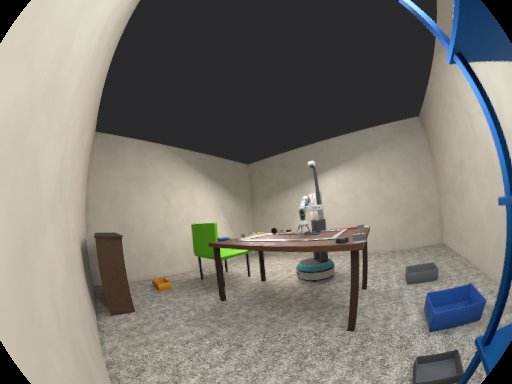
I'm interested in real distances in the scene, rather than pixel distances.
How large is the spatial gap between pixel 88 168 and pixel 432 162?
647.1 centimetres

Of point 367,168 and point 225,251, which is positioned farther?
point 367,168

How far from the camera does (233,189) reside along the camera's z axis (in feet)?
15.823

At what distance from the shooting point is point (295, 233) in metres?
2.155

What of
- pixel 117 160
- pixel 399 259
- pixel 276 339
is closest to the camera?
pixel 276 339

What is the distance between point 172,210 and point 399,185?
4.689 m

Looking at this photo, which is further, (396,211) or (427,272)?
(396,211)

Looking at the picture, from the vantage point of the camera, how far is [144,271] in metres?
2.612

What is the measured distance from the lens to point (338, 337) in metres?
0.957

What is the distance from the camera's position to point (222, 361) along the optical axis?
0.837 m

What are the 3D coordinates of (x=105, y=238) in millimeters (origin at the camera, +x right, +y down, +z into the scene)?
(-1596, 493, 1371)

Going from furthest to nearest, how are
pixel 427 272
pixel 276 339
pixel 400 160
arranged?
pixel 400 160
pixel 427 272
pixel 276 339

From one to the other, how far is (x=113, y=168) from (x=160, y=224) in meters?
1.409

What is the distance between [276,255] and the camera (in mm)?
4497

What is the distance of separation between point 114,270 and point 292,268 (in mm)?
2917

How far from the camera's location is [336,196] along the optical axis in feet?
12.208

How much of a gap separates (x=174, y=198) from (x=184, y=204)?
0.266m

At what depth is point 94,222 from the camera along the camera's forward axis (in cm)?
207.4

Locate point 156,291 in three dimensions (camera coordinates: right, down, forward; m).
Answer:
(-1.502, 1.502, 2.109)

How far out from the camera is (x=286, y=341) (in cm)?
105.1

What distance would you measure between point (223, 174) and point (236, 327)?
12.410 ft

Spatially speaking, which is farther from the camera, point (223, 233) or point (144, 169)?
point (223, 233)

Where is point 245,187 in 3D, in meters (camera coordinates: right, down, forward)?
(-0.308, -0.132, 5.221)
